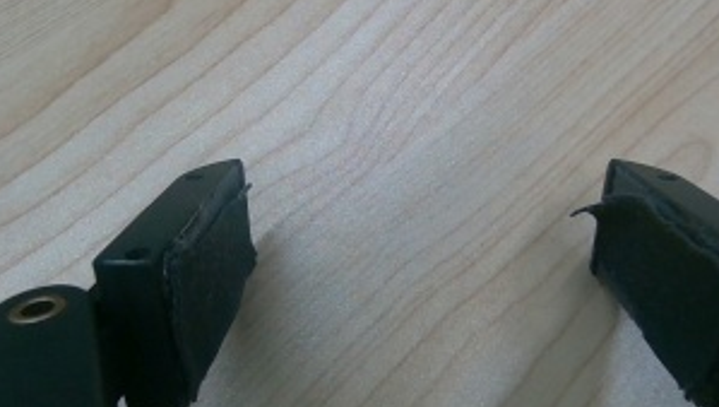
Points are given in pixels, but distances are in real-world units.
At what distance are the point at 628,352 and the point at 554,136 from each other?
0.163 feet

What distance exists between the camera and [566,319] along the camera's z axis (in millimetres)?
101

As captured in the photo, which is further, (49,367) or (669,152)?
(669,152)

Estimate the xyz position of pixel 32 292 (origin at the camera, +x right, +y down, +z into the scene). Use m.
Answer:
(-0.040, 0.011, 0.066)

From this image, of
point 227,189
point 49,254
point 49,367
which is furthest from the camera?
point 49,254

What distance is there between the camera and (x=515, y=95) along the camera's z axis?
4.90 inches

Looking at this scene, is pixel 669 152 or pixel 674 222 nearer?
pixel 674 222

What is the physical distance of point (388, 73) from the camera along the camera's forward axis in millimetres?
129

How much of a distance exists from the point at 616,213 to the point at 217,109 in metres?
0.09

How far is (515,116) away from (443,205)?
0.097 ft

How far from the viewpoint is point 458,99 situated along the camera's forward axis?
12.5cm

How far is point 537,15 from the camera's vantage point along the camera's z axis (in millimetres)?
135

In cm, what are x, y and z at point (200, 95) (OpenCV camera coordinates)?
(-3.8, -2.6, 12.9)

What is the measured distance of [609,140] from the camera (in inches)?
4.64

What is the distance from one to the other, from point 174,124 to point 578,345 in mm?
101

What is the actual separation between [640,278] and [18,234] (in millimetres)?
123

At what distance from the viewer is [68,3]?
0.472 ft

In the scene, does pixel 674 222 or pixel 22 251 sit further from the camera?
pixel 22 251

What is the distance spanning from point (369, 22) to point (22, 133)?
0.09 meters

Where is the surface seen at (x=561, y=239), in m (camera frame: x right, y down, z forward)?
(0.043, 0.008, 0.108)

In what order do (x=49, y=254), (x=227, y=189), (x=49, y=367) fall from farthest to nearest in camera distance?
(x=49, y=254) → (x=227, y=189) → (x=49, y=367)

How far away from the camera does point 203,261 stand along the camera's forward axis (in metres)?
0.07

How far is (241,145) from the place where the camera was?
0.399ft
